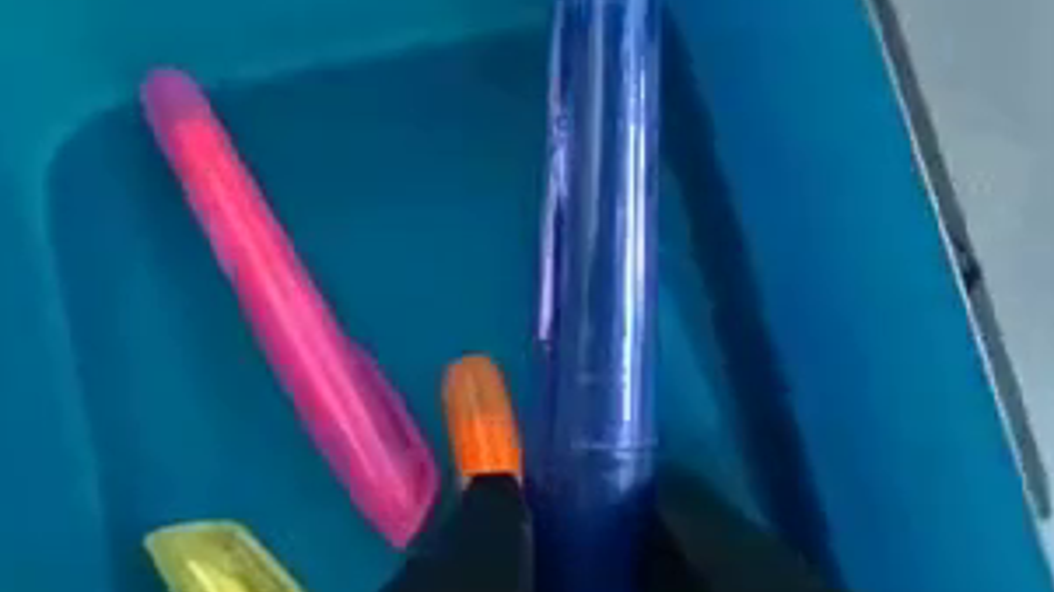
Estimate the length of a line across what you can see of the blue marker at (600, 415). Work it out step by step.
Real size ≈ 1.0 cm
Edges: (537, 415), (653, 415)
Size in the image = 653 - 537 = 116 px
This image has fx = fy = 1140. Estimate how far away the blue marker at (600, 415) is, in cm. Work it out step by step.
Depth = focal length × real size / size in the image = 1140 × 1.0 / 116 = 9.8 cm
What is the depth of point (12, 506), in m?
0.15
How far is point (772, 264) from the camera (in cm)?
17.9
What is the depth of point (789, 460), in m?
0.18
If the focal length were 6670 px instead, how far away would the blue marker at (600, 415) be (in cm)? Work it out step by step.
Depth = focal length × real size / size in the image = 6670 × 1.0 / 116 = 57.5 cm
